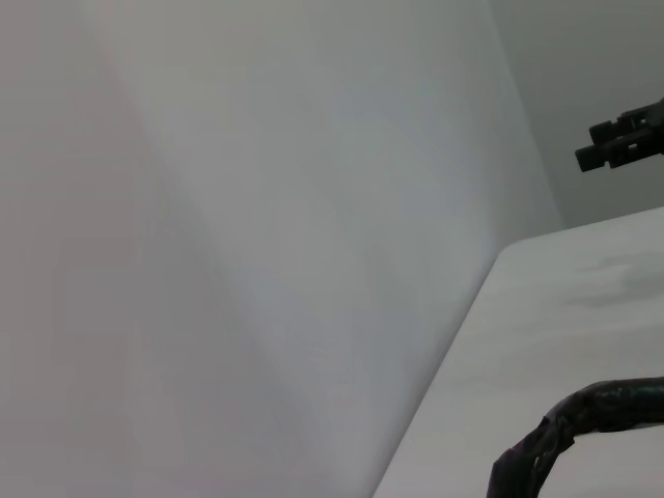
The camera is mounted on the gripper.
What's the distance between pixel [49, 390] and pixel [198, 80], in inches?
Roughly 8.1 in.
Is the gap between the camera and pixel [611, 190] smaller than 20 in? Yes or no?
No.
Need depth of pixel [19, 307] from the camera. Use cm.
Roughly 27.7 cm.
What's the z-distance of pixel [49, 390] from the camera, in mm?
Roughly 281 mm.
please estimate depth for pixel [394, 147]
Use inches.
Roughly 23.5 in.
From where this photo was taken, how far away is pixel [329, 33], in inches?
Roughly 21.2 in.
